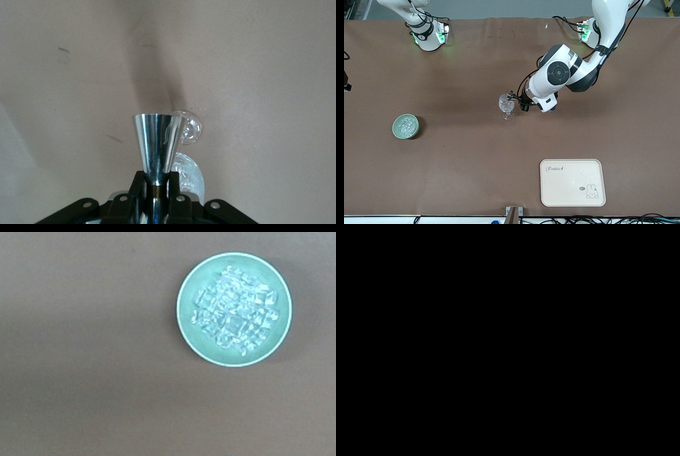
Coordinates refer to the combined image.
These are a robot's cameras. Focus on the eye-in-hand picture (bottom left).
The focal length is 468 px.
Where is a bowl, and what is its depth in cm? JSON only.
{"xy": [193, 335], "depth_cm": 57.1}
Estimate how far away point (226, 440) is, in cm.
61.9
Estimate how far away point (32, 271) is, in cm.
59.2
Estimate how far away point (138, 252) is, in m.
0.588
